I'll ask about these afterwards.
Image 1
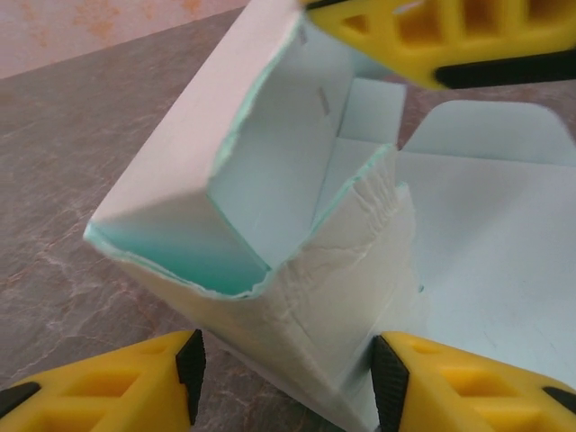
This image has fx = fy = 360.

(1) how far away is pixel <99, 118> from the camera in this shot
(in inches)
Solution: ~12.6 inches
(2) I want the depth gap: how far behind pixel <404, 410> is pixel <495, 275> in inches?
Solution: ~3.9 inches
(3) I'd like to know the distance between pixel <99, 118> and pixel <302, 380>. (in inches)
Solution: ~12.6 inches
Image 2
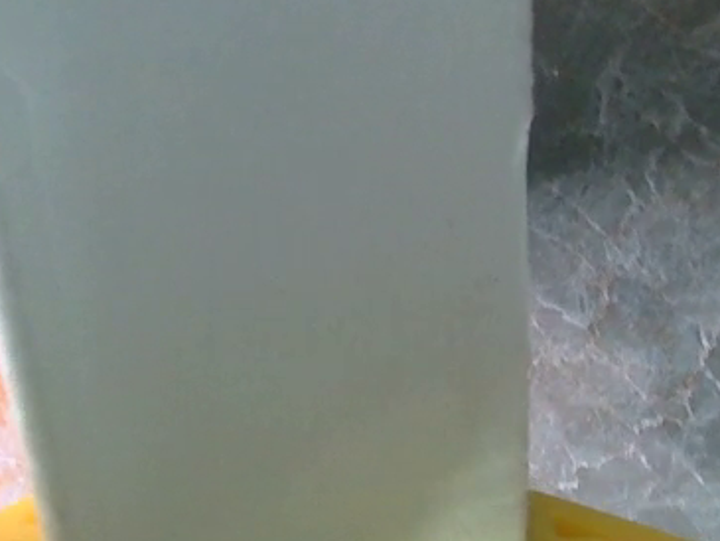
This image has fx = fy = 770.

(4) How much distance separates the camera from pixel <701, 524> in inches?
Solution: ~6.6 inches
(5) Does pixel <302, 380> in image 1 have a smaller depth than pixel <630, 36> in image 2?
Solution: yes
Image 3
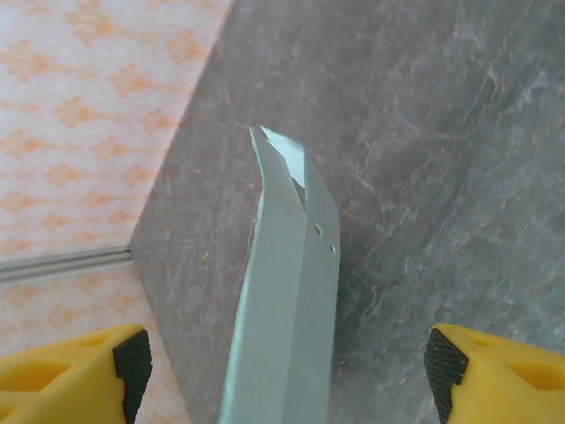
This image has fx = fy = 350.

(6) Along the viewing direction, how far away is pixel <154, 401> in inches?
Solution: ~28.2 inches
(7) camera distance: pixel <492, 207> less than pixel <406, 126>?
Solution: yes
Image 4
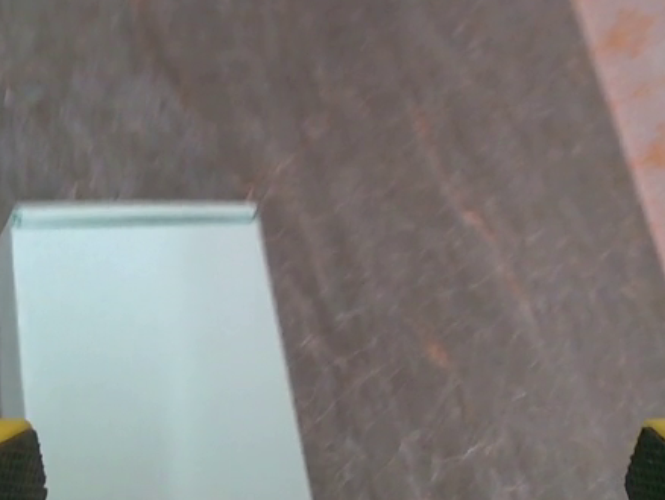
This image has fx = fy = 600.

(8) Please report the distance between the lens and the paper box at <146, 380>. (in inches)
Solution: ~8.3 inches
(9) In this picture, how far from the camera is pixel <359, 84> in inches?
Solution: ~16.0 inches
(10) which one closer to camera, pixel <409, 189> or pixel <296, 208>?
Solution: pixel <296, 208>
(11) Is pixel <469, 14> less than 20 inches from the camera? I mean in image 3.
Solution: yes
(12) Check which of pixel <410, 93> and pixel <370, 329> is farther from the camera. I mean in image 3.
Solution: pixel <370, 329>
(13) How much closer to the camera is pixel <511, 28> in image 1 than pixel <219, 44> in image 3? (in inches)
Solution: 17.1 inches
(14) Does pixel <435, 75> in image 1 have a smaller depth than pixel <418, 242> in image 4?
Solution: yes
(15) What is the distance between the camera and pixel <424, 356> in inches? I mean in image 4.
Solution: ~14.3 inches
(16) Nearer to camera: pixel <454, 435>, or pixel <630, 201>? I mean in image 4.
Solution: pixel <454, 435>
